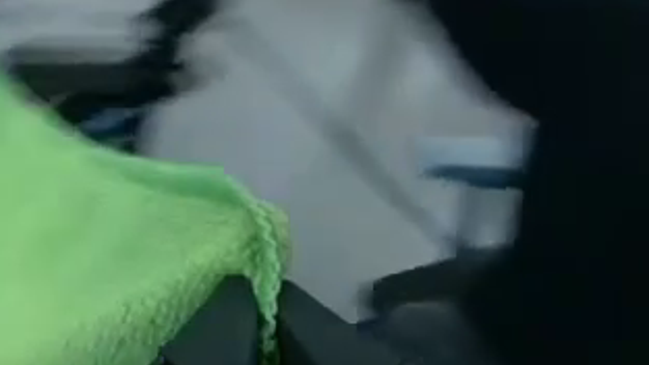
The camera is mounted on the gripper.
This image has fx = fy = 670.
Input: Out of point x=268, y=115 and point x=173, y=318, which is closer in?
Output: Point x=173, y=318.
Input: Out of point x=274, y=281 and point x=345, y=202, which is closer in?
Output: Point x=274, y=281.
Input: Out of point x=405, y=337 and point x=287, y=83, which is closer in?
Output: Point x=405, y=337.
Input: Depth estimate for point x=266, y=100, please. Roughly is fine. Say it as you would aloud.
Output: Nine feet.
Input: Next, the distance between point x=268, y=115 and point x=287, y=83. Roughly is fine. Say it as you would aloud.
Output: One foot.
Input: How far are point x=266, y=100 and point x=274, y=281 from each other? Roughly is fine. Say it as you would aloud.
Output: Nine feet.
Input: So how far is point x=345, y=202 from point x=173, y=318? Roughly is fine. Say it as you would aloud.
Output: Seven feet.
